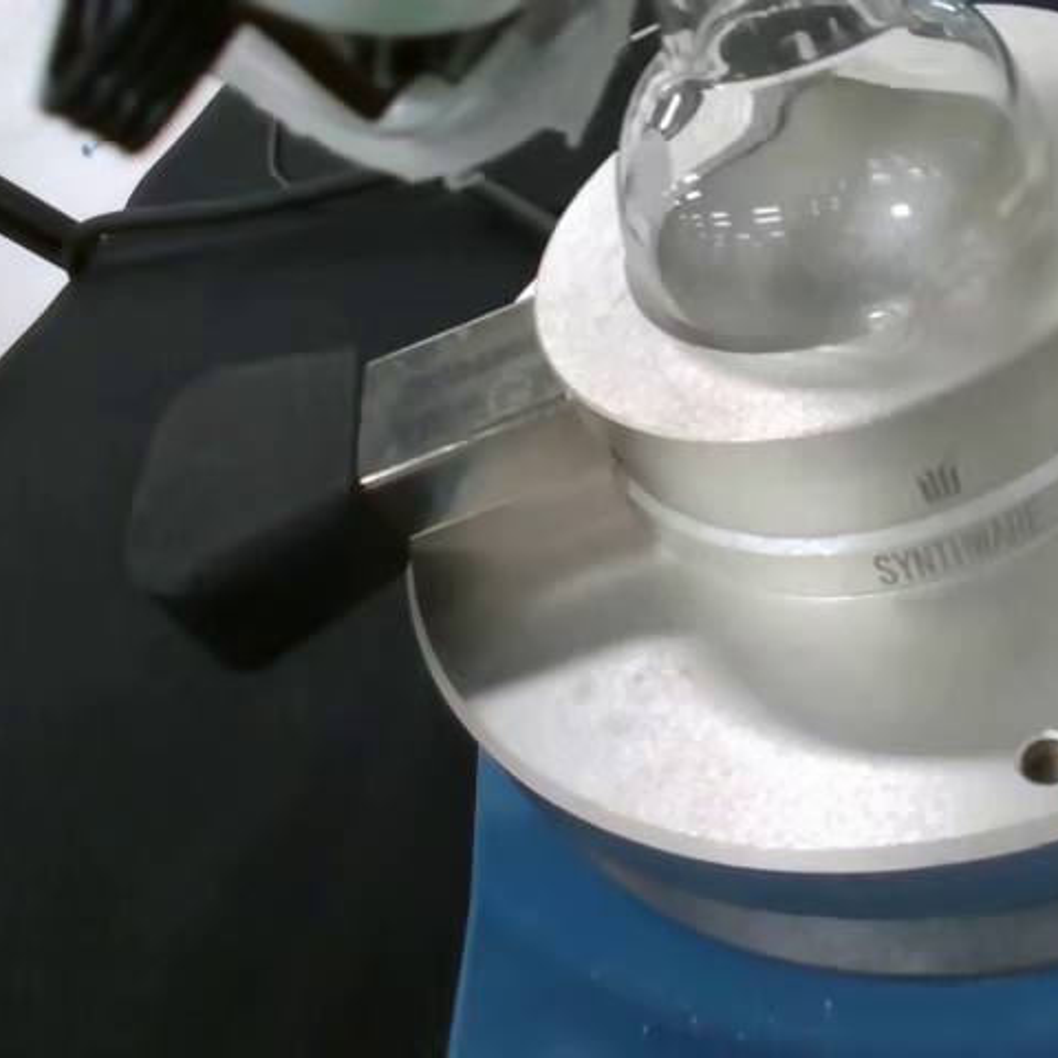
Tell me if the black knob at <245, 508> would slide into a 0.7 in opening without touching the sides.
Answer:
no
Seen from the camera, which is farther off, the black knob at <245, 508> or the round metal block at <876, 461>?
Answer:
the black knob
